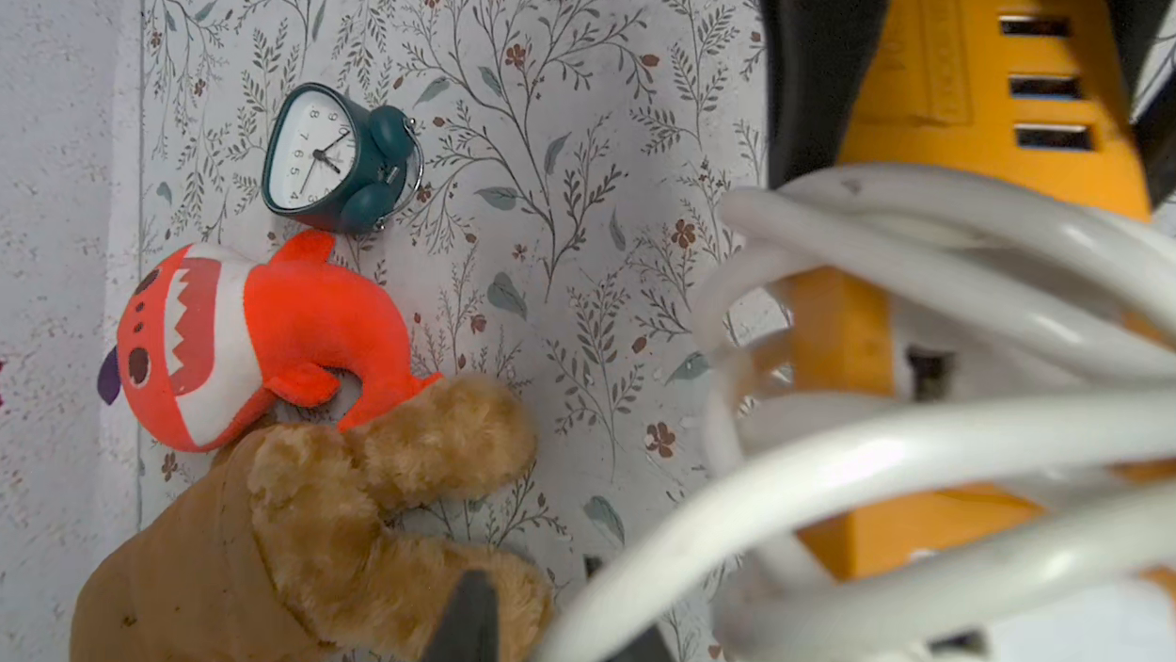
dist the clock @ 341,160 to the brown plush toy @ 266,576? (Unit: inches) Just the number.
9.0
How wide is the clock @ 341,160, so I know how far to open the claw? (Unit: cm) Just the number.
10.7
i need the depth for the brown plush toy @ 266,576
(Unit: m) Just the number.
0.299
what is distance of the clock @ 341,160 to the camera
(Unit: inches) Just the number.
16.2
